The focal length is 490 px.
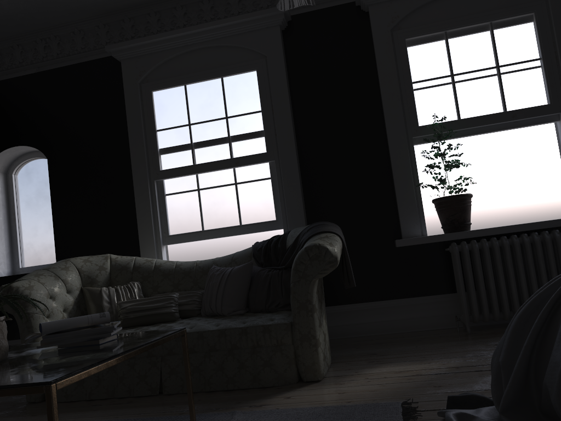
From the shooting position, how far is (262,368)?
3376 mm

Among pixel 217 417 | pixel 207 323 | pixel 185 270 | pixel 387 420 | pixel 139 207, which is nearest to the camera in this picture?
pixel 387 420

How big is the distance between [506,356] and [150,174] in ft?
13.7

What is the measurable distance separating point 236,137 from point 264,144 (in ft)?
1.05

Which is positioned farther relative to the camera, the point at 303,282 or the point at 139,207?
the point at 139,207

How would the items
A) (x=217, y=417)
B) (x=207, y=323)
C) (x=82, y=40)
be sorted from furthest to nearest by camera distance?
(x=82, y=40)
(x=207, y=323)
(x=217, y=417)

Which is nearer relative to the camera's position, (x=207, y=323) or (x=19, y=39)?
(x=207, y=323)

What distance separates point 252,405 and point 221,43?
12.6 feet

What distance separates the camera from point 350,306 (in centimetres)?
494

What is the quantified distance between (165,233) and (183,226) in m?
0.21

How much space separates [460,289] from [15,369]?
3.67 meters

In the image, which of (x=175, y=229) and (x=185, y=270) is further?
(x=175, y=229)

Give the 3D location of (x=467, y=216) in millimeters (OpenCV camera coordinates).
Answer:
(1737, -37, 4522)

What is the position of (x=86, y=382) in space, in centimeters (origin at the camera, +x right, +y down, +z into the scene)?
(-147, 123, 367)

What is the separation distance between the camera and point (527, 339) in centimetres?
207

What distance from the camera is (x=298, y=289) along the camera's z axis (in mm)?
3383

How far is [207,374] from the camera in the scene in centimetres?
345

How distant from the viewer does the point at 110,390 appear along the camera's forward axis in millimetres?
3603

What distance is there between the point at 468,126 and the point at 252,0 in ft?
8.71

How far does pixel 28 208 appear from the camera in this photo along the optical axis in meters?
6.15

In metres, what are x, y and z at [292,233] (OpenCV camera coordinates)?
(0.11, 0.12, 4.29)

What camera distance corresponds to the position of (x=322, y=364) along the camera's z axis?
3372 mm

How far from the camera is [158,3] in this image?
546cm
